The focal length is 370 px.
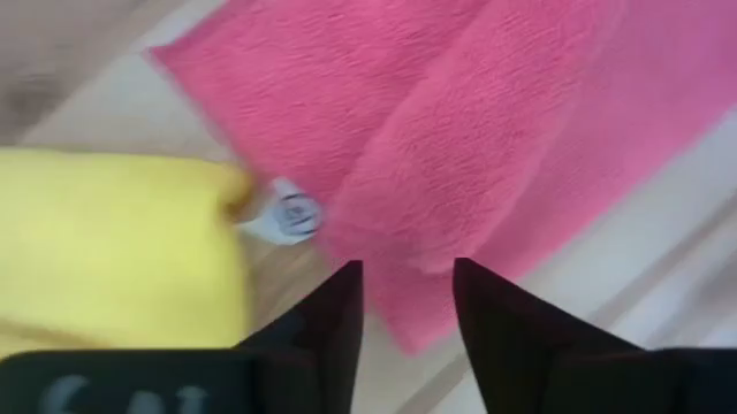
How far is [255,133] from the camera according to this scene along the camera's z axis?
139mm

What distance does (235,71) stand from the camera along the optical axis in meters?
0.135

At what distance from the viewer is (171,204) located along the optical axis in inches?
4.66

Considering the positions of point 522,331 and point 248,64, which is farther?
point 248,64

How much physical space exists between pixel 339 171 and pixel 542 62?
0.314 feet

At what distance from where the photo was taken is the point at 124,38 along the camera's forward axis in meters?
0.128

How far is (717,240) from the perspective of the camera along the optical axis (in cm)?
18.0

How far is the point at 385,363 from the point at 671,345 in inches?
6.01

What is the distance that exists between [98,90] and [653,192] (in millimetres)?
232

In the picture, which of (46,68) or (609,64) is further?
(609,64)

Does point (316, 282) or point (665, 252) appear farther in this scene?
point (665, 252)

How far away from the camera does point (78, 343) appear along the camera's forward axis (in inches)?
4.97

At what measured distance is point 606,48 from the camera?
0.513 ft

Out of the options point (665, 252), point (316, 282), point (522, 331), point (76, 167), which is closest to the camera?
point (522, 331)

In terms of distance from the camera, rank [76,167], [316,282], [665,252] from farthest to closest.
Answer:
[665,252] → [316,282] → [76,167]

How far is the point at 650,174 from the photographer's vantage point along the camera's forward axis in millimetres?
169

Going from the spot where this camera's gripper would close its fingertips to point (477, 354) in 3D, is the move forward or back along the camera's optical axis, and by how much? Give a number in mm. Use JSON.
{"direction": "back", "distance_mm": 23}

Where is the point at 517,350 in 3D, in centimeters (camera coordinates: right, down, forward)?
(2.7, 2.5, 6.7)

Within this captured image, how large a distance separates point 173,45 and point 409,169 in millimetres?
97

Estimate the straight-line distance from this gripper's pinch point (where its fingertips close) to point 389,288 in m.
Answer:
0.049

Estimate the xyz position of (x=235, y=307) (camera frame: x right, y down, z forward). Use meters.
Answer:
(-0.049, 0.035, 0.134)

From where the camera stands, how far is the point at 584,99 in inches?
6.23

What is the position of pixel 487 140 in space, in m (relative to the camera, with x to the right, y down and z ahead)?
(0.048, -0.029, 0.154)

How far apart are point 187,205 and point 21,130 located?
6.8 centimetres

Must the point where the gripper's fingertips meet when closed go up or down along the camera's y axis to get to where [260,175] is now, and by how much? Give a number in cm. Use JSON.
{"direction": "up", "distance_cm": 3.2}

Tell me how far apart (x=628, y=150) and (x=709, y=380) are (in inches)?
6.31

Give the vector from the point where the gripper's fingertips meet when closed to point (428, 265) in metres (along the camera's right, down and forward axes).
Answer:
(0.014, 0.004, 0.048)
